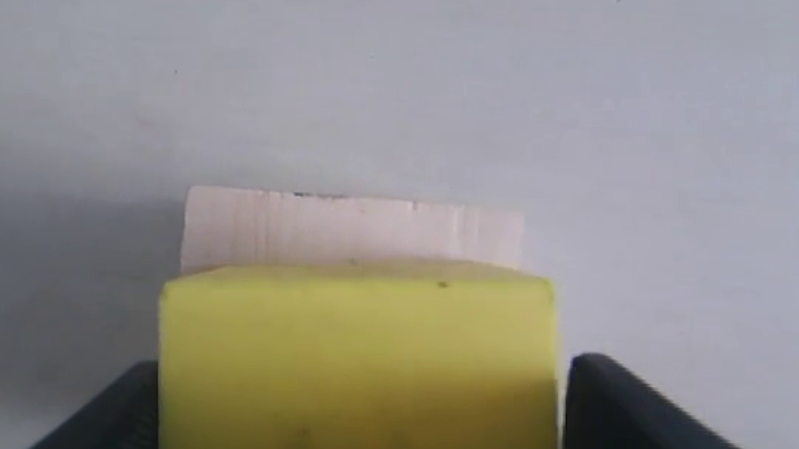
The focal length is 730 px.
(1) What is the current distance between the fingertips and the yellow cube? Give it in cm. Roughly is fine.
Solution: 2 centimetres.
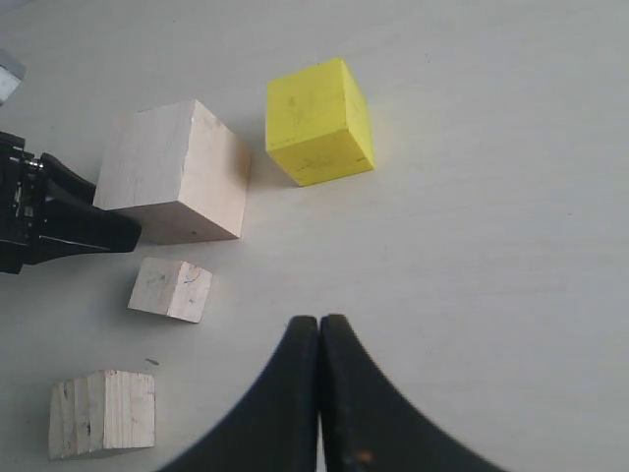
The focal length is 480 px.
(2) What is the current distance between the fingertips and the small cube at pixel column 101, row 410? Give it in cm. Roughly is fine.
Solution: 26 centimetres.
